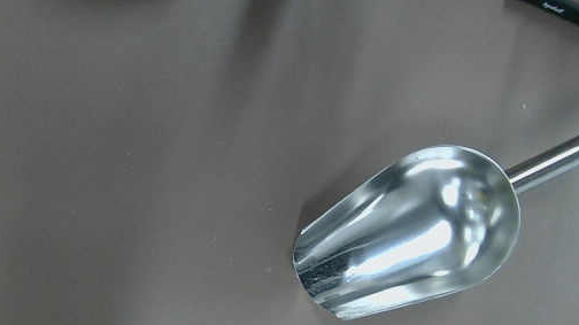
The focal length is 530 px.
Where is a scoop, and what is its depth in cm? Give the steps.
Position in the image: (429, 227)
Opposite edges: (438, 146), (478, 282)
Size in pixels = sqrt((478 - 438)^2 + (282 - 146)^2) = 142 px
Actual size: about 9.6 cm
Depth = focal length * actual size / size in pixels = 530 * 9.6 / 142 = 35.8 cm
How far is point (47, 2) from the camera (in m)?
0.358
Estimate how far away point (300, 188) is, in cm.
37.6
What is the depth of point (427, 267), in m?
0.360
